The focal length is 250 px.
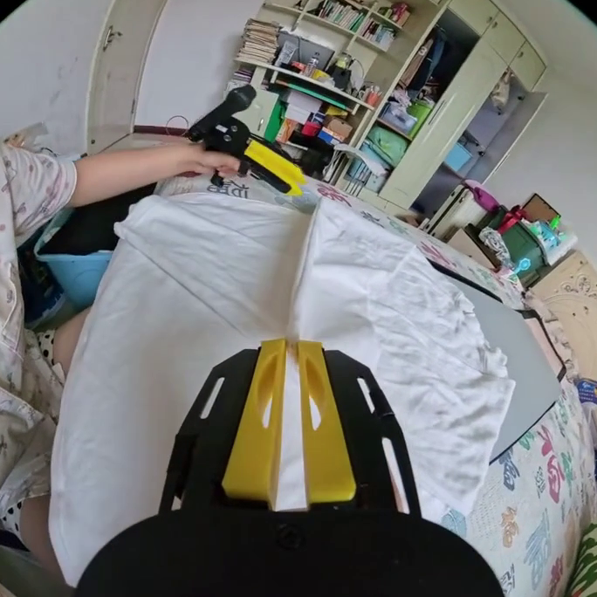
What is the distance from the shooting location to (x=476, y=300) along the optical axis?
0.91 metres

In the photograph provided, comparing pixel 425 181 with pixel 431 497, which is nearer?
pixel 431 497

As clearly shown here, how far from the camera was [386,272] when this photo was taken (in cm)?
58.1

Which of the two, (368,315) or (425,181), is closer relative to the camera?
(368,315)

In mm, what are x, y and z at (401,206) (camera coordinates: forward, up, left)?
(3403, 1397, -1502)

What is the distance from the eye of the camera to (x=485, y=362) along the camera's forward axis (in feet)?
1.76

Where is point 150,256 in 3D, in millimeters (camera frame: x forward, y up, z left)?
(362, 77, 238)

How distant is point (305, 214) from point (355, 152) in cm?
223.6

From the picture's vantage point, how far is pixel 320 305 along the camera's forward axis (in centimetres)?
41.6

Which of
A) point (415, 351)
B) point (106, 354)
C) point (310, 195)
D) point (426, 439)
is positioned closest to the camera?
point (106, 354)

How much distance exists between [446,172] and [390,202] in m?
1.02

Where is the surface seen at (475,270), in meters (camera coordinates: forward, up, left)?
(1.339, 0.224, -1.103)

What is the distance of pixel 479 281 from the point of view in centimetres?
119.8

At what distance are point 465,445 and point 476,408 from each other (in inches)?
5.07

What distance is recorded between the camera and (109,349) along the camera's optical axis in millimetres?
240

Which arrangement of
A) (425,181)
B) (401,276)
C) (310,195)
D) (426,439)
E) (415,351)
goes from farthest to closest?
(425,181) → (310,195) → (401,276) → (415,351) → (426,439)

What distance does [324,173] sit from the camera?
2.77 metres

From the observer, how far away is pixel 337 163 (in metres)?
2.74

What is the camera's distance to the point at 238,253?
0.44 metres

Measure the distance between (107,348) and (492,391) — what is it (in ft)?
2.39

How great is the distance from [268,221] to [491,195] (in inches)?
125.28

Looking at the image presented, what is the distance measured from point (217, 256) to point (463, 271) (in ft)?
4.09

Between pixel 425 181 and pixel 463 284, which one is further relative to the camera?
pixel 425 181
